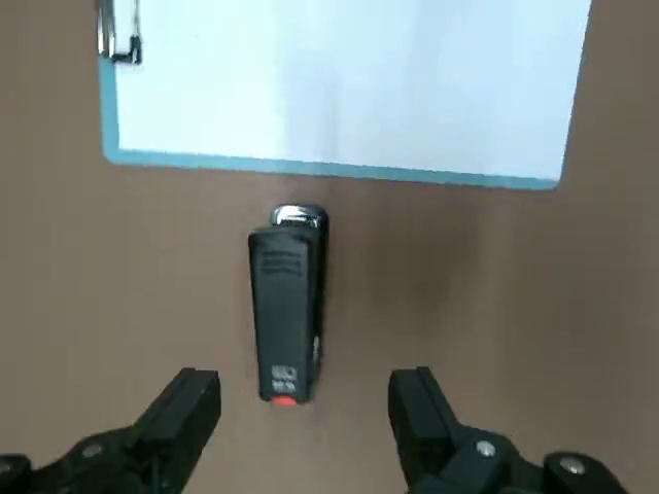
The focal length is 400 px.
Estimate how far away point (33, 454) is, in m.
0.32
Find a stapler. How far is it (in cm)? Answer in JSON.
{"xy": [287, 306], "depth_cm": 21.4}
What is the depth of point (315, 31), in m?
0.25
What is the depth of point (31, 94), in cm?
26.3
